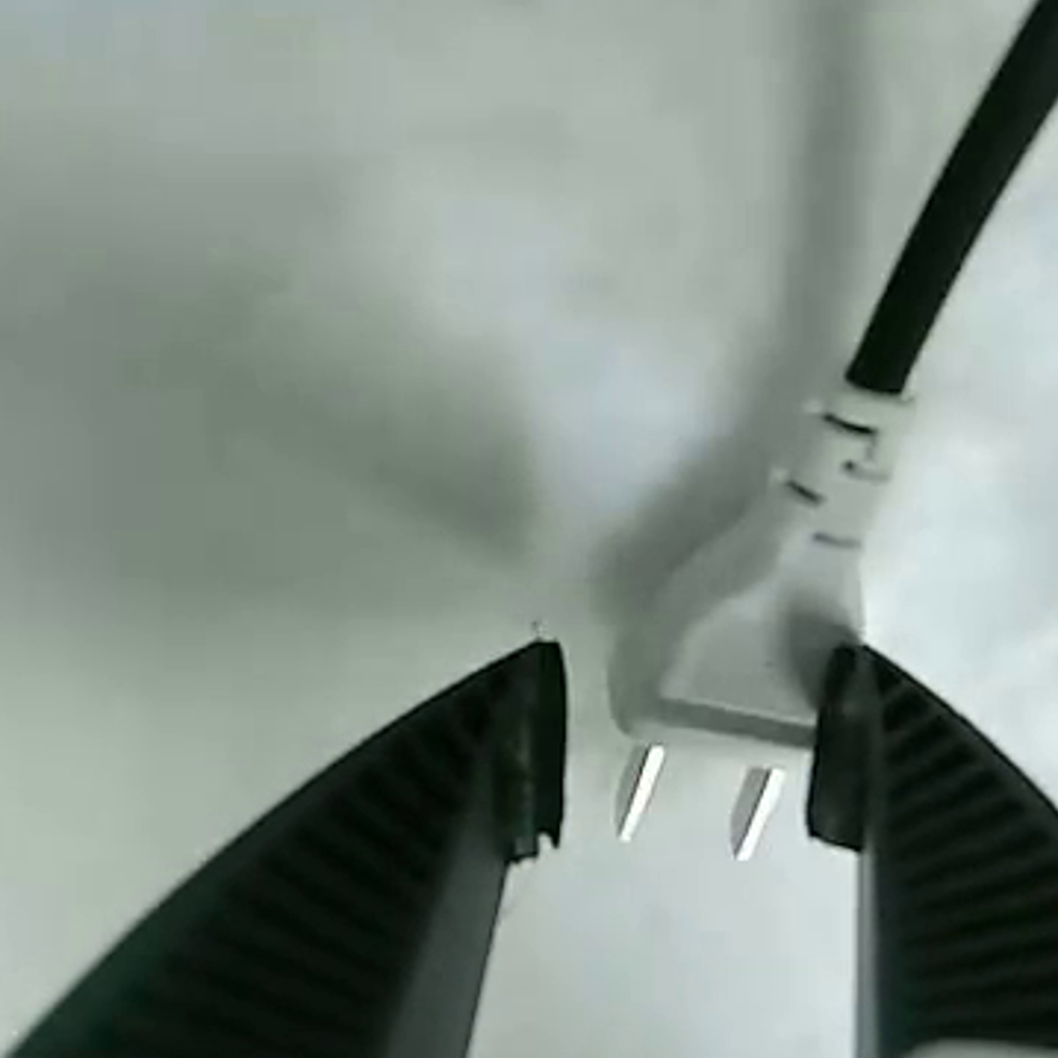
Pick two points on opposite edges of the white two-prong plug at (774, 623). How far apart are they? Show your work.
Real size ≈ 1.7 cm
Endpoints: (667, 580), (834, 648)
Size in the image = sqrt((834 - 667)^2 + (648 - 580)^2) = 180 px
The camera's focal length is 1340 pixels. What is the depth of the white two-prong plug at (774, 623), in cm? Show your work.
Distance from the camera = focal length * real size / size in the image = 1340 * 1.7 / 180 = 12.7 cm
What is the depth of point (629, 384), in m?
0.126
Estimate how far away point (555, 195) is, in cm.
11.6
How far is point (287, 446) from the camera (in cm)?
13.0
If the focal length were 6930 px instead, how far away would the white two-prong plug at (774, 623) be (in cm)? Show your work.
Distance from the camera = focal length * real size / size in the image = 6930 * 1.7 / 180 = 65.5 cm
